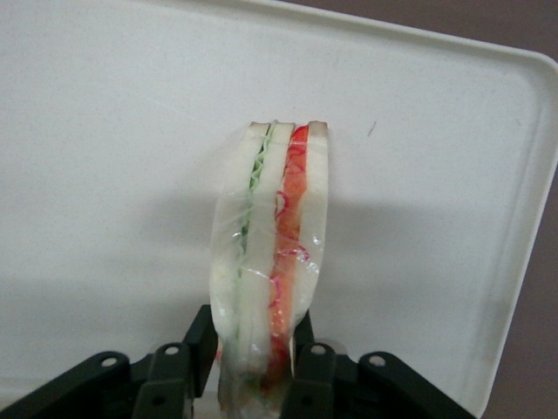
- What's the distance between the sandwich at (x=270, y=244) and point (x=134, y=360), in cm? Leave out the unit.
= 15.0
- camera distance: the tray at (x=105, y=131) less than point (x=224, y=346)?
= No.
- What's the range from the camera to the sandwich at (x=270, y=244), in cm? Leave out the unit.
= 13.6
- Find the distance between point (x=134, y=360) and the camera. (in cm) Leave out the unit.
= 22.1
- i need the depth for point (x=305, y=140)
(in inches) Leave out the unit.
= 6.0
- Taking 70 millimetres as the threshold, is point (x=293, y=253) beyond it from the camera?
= Yes.
